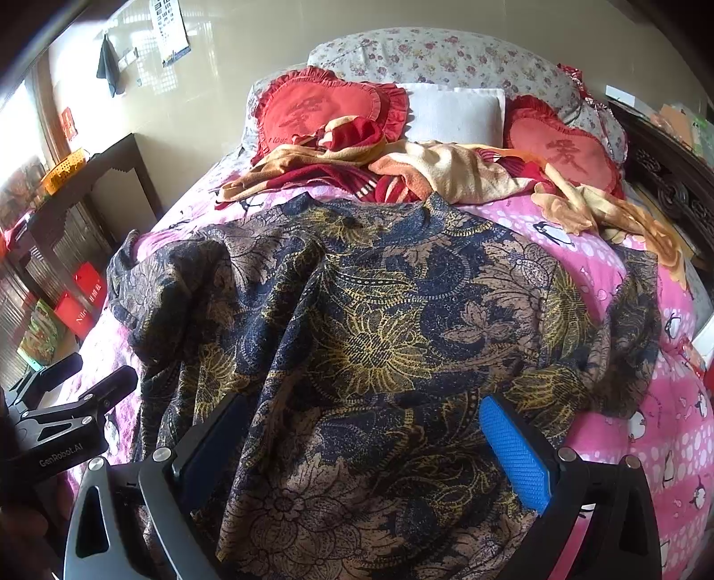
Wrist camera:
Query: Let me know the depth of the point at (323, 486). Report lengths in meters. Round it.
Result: 0.16 m
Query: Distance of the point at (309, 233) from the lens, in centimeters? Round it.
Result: 26 cm
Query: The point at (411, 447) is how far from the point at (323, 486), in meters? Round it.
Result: 0.07 m
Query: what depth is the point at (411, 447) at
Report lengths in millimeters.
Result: 164 mm
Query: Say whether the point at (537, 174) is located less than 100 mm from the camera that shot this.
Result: No
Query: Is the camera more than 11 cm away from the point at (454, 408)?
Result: Yes
